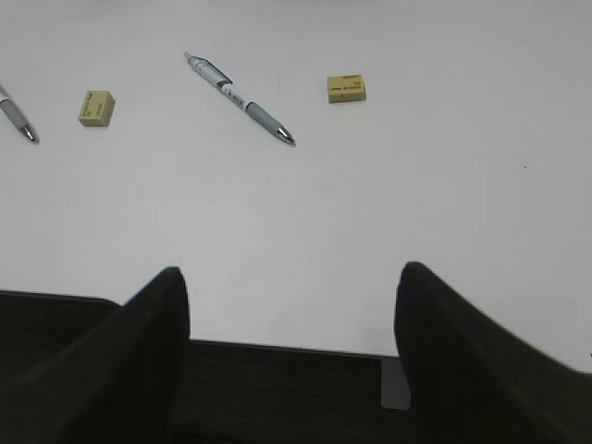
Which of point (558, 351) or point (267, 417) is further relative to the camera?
point (267, 417)

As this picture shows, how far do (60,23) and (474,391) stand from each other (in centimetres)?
52.9

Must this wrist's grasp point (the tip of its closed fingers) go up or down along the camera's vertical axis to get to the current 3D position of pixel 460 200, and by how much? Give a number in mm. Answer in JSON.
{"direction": "up", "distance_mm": 29}

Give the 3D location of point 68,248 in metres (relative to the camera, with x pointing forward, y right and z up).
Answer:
(0.359, -0.180, -0.034)

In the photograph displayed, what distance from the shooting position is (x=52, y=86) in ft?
1.427

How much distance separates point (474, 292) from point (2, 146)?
41.3cm

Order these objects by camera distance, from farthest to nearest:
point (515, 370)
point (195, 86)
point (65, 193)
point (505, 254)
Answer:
point (195, 86) → point (65, 193) → point (505, 254) → point (515, 370)

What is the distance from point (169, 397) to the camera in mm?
105

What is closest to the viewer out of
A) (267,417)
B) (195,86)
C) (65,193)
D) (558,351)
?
(558,351)

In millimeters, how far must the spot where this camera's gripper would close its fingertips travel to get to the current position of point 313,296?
216

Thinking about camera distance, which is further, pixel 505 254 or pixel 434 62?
pixel 434 62

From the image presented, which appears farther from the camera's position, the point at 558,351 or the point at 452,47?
the point at 452,47

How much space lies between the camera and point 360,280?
336mm

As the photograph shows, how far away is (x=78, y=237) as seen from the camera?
14.29 inches

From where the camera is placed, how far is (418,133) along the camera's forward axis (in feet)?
1.287

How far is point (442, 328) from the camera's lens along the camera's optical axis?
0.297ft

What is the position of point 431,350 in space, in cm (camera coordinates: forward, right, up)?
(9.6, 2.8, -3.1)

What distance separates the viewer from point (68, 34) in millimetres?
465

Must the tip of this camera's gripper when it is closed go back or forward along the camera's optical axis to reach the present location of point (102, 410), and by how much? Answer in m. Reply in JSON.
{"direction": "back", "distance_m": 0.051}

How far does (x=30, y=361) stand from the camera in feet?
3.308

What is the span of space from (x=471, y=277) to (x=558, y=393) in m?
0.283

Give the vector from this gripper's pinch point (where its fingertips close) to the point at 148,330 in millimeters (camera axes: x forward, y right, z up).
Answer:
(-30, -29, 0)

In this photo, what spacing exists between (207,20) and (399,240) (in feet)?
0.975

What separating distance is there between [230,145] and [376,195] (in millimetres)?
133

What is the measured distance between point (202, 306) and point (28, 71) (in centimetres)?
30.2

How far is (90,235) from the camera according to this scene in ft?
1.192

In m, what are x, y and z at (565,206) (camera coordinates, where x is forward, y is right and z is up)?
(0.356, 0.208, -0.001)
